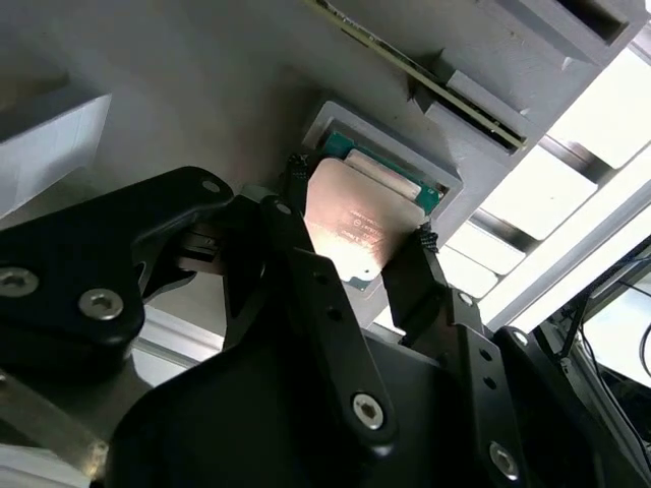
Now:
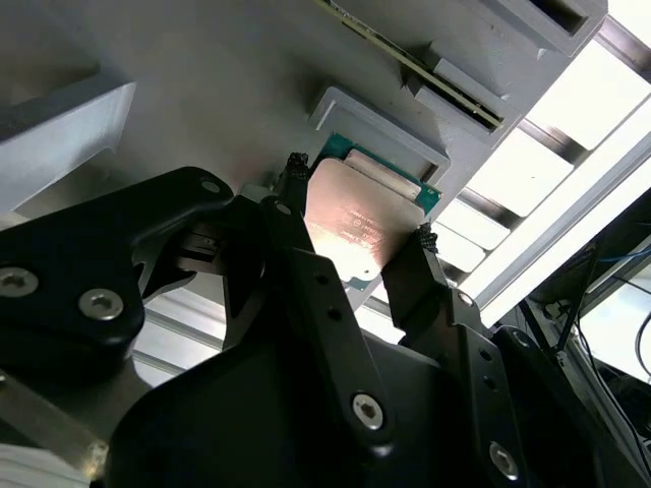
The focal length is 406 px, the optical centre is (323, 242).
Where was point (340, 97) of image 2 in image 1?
[339, 111]
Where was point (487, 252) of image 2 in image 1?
[500, 277]
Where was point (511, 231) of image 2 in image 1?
[526, 255]
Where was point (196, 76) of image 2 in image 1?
[178, 88]
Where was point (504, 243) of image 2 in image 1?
[518, 268]
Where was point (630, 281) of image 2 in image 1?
[634, 285]
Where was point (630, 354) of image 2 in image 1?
[633, 359]
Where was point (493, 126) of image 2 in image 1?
[514, 147]
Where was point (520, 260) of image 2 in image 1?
[535, 285]
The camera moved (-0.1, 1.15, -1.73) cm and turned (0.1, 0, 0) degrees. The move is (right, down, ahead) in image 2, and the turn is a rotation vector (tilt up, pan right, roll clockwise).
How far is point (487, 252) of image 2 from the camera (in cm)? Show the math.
Same point in image 1: (500, 277)
Lens distortion: small
Corrected for the turn = (500, 277) rotated by (-0.1, 0, 0) degrees = (500, 278)
Parallax in y = 278 - 252 = 26 px
Pixels from centre = 278 - 242 = 36 px
Depth = (focal length * move down - pixels from centre * move ahead) / parallax = (406 * 1.15 - 36 * (-1.73)) / 26 = (466.9 - (-62.28)) / 26 = 529.18 / 26 = 20.4 cm
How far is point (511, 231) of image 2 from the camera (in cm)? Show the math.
Same point in image 1: (526, 255)
Lens distortion: small
Corrected for the turn = (526, 255) rotated by (-0.1, 0, 0) degrees = (526, 256)
Parallax in y = 256 - 231 = 25 px
Pixels from centre = 256 - 242 = 14 px
Depth = (focal length * move down - pixels from centre * move ahead) / parallax = (406 * 1.15 - 14 * (-1.73)) / 25 = (466.9 - (-24.22)) / 25 = 491.12 / 25 = 19.6 cm
